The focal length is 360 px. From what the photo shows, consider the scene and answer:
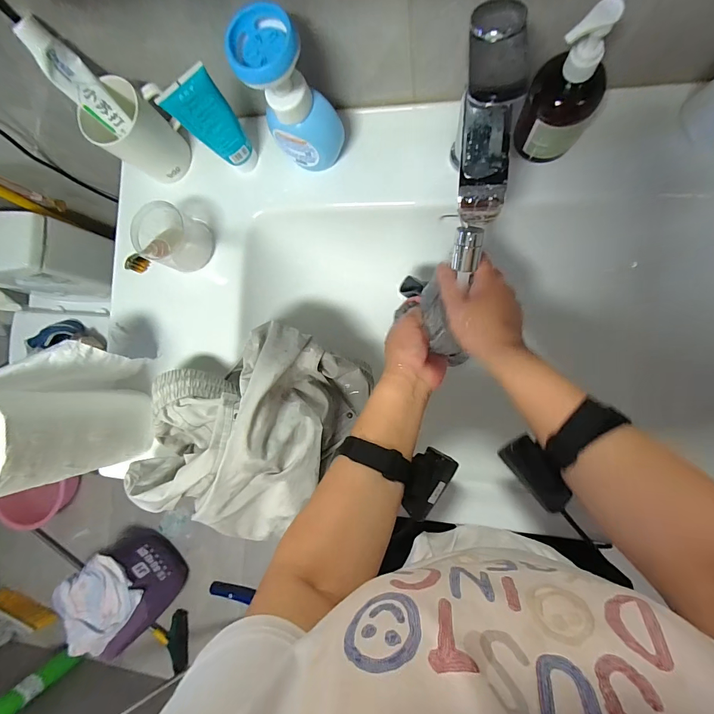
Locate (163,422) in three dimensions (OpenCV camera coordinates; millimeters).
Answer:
(-231, 78, 430)

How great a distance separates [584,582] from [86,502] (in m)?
1.914

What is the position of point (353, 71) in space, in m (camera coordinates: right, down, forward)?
(-0.005, -0.332, 0.421)

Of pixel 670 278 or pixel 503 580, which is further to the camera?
pixel 670 278

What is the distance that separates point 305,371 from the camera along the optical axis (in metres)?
0.476

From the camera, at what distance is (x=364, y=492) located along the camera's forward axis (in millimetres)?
328

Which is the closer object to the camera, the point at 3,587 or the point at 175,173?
the point at 175,173

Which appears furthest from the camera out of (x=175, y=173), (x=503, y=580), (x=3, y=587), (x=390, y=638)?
(x=3, y=587)

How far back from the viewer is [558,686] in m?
0.159

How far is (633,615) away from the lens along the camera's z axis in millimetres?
178

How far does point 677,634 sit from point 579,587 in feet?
0.139

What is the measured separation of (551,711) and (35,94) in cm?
104.9

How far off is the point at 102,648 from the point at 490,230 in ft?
5.619

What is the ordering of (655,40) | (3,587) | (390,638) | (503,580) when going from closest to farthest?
(390,638) → (503,580) → (655,40) → (3,587)

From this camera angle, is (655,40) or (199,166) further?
(199,166)

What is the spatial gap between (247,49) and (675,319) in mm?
557

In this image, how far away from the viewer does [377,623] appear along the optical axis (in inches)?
7.52

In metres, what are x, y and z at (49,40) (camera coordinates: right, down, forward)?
(-0.327, -0.336, 0.383)

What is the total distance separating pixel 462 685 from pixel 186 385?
1.285ft

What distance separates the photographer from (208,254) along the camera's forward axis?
515 mm

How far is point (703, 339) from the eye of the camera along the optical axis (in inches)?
16.54

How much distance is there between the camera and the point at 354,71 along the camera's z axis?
1.380 ft

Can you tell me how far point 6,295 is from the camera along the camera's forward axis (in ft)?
3.649
